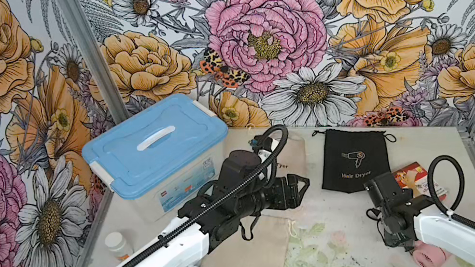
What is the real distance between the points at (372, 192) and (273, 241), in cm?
33.6
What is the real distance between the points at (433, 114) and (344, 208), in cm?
49.1
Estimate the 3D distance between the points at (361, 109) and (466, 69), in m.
0.33
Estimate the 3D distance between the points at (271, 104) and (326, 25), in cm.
31.9
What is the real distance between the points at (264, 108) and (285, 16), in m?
0.33
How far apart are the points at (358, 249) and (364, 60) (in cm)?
55.2
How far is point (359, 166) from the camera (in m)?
1.14
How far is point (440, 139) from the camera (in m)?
1.24
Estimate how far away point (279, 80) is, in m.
1.14
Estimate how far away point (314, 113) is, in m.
1.24
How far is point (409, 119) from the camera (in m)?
1.27
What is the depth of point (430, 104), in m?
1.22
